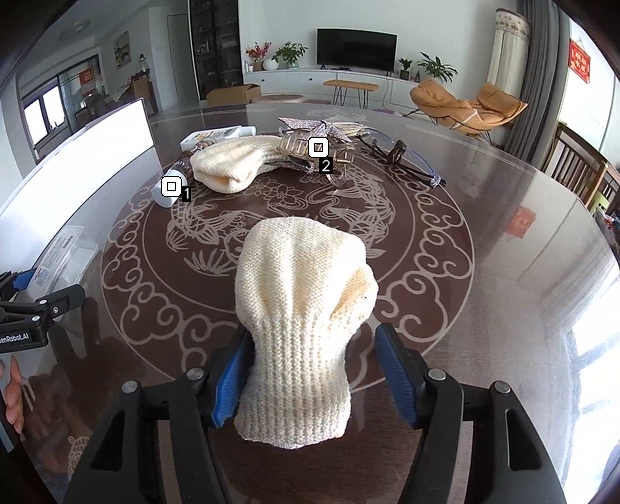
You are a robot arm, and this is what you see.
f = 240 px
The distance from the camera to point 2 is 7 inches.
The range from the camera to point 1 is 7 inches.
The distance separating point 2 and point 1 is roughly 6 inches.
